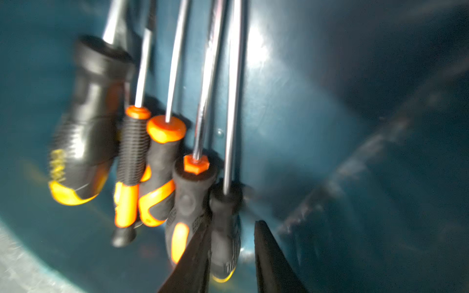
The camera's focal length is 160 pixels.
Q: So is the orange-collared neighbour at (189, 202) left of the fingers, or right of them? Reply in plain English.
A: I'd say left.
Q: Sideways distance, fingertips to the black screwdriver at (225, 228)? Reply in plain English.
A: That's 0.9 centimeters left.
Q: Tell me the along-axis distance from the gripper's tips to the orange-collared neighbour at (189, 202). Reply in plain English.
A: Around 0.8 centimeters to go.
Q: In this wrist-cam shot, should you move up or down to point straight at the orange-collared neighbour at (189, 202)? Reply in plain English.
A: That's a move up.
